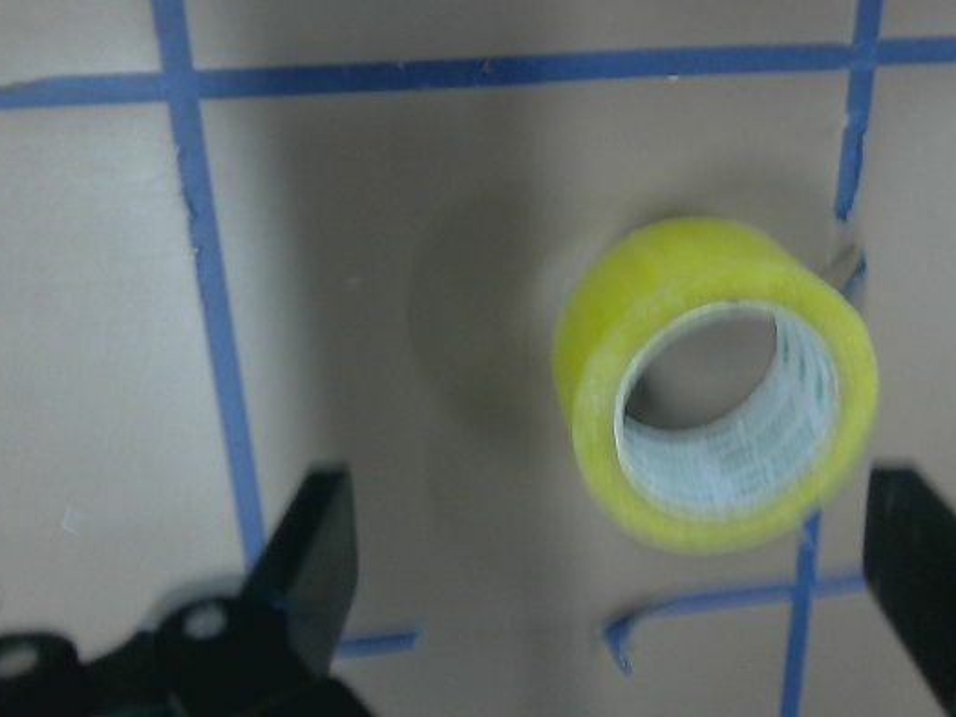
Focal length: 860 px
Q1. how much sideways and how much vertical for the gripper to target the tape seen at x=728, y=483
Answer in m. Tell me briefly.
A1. Jog 0.054 metres right and 0.074 metres down.

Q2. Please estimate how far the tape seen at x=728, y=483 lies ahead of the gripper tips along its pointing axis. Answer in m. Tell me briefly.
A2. Looks like 0.157 metres.

